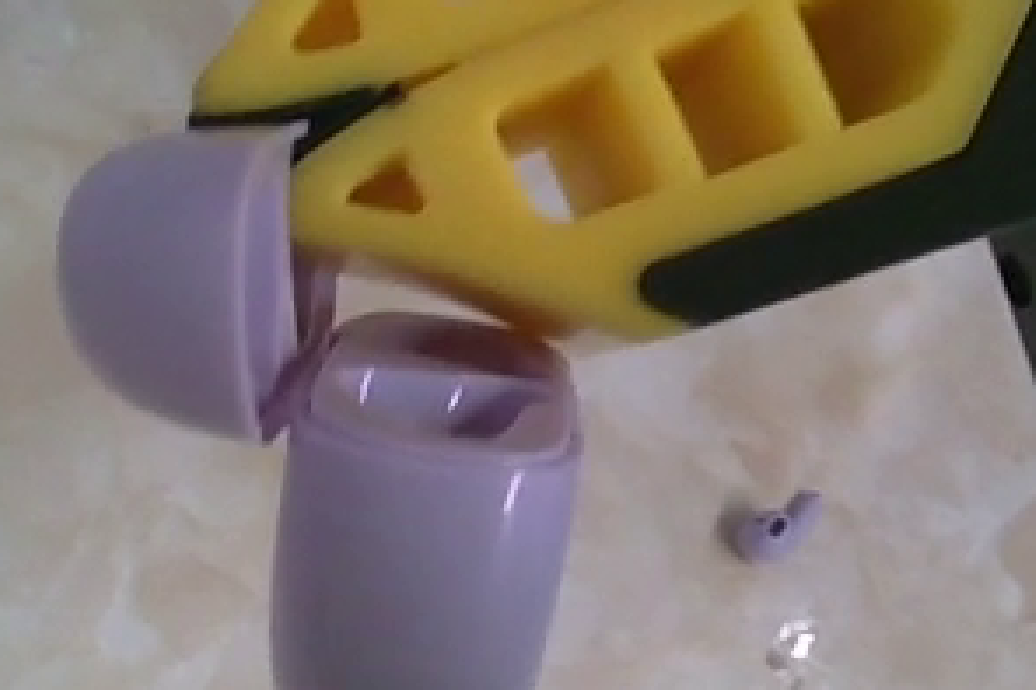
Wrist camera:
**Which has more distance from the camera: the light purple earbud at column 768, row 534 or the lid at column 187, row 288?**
That's the light purple earbud.

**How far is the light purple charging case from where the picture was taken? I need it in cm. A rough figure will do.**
Estimated at 9 cm.

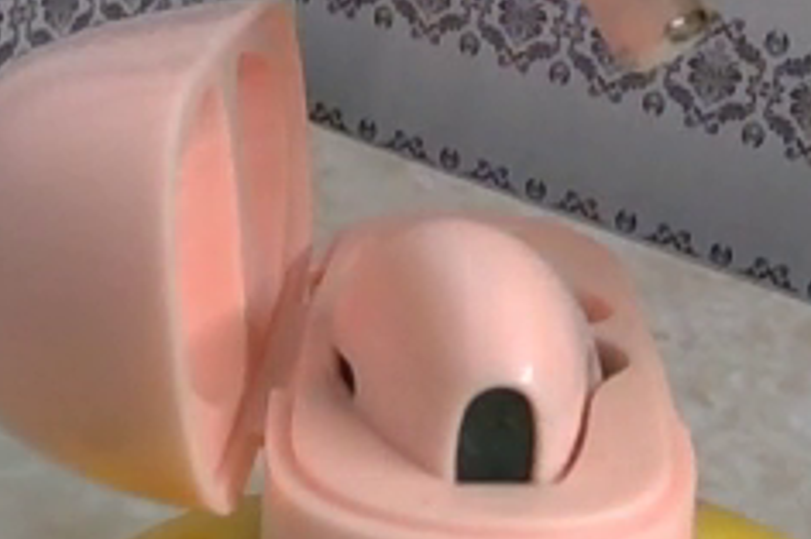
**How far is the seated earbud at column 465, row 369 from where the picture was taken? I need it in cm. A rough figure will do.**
Estimated at 6 cm.

